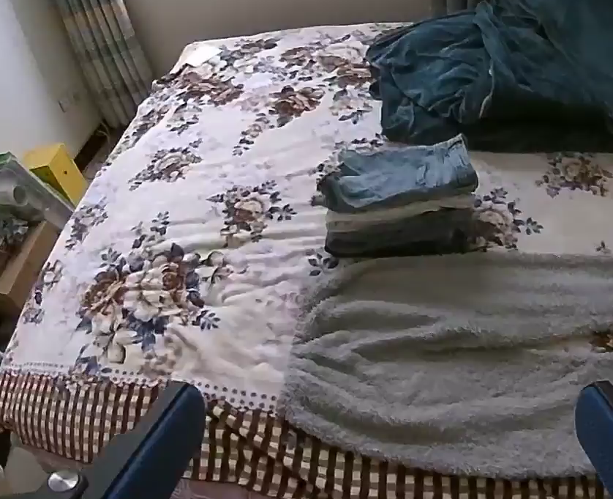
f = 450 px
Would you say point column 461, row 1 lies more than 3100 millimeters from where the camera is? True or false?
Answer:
False.
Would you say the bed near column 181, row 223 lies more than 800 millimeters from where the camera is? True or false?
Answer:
True.
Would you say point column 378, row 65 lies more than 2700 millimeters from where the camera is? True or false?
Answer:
False.
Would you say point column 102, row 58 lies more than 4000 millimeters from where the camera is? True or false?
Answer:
False.
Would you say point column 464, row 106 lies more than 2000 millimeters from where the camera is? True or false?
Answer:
False.
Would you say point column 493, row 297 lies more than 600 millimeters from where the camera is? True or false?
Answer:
True.
